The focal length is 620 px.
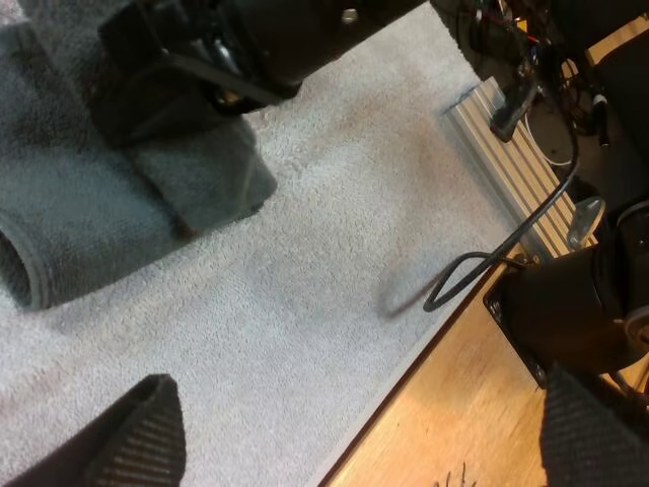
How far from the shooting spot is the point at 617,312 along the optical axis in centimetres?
40.2

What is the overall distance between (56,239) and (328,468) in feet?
0.622

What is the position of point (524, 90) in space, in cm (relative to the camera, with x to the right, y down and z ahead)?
(16.3, -14.3, 54.3)

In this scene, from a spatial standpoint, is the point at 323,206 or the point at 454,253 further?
the point at 454,253

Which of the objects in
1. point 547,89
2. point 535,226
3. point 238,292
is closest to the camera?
point 238,292

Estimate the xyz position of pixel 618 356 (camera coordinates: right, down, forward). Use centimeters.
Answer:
(19.2, 7.0, 42.7)

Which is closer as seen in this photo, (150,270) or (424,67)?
(150,270)

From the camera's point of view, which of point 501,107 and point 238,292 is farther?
point 501,107

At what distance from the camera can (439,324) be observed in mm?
442

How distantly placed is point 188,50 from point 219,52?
13mm

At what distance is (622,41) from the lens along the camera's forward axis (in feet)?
3.892

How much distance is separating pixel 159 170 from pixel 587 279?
0.288 metres

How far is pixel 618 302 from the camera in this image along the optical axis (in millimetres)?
401

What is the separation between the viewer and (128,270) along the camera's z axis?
0.313 meters

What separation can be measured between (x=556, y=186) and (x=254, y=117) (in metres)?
0.299

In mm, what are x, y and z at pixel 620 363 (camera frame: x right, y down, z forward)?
(195, 75, 431)

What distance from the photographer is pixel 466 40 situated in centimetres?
98.8

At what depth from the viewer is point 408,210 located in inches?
17.98

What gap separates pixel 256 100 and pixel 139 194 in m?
0.093

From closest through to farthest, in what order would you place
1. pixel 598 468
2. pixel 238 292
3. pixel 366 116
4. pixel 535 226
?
pixel 598 468, pixel 238 292, pixel 366 116, pixel 535 226

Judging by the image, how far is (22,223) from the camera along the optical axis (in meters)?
0.282

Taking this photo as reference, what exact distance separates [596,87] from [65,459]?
50.45 inches

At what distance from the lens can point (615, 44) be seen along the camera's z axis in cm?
119.5
